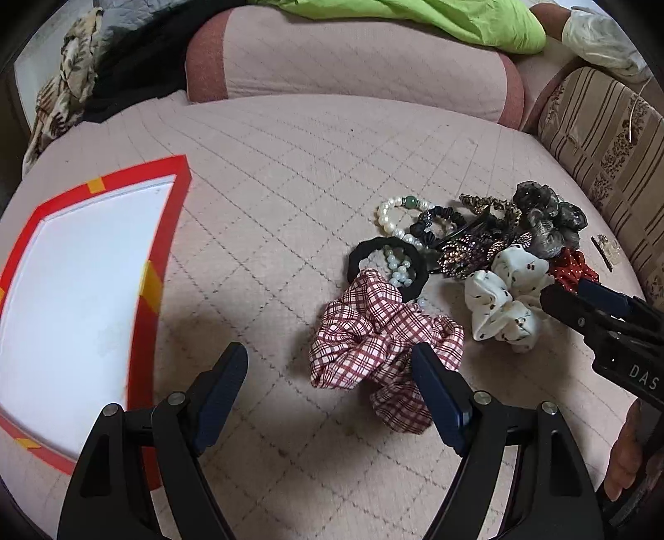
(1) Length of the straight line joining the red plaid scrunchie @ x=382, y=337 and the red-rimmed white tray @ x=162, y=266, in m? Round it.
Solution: Around 0.15 m
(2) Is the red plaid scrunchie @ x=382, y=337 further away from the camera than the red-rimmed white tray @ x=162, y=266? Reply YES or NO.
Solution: NO
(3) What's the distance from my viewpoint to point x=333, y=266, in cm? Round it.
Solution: Around 18 cm
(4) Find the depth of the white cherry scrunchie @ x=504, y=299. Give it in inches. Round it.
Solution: Around 5 in
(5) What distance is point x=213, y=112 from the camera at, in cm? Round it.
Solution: Around 31 cm
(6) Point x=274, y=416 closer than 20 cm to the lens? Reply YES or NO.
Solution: YES
